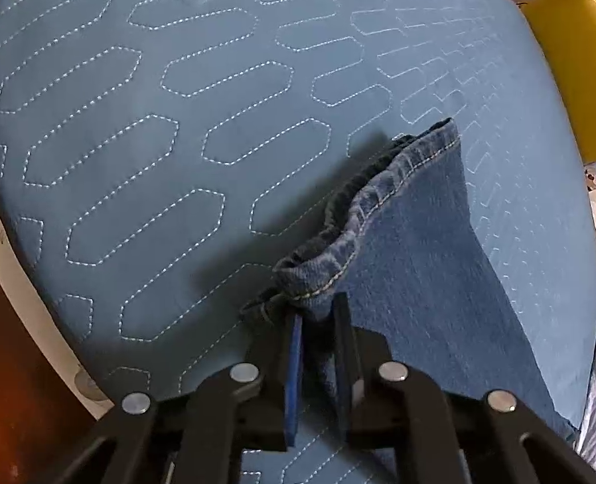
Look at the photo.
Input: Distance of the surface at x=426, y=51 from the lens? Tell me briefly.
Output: The depth is 250 millimetres.
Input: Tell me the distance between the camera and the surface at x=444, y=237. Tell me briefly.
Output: The surface at x=444, y=237 sits about 206 millimetres away.
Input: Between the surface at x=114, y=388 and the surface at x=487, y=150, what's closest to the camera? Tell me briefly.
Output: It looks like the surface at x=114, y=388 is nearer.
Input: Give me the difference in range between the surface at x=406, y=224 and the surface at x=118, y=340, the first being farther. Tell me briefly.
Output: By about 81 millimetres.
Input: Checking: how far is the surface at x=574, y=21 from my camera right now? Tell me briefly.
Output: Depth: 836 millimetres.
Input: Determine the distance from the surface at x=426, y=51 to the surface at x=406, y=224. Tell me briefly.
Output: Somewhere around 172 millimetres.
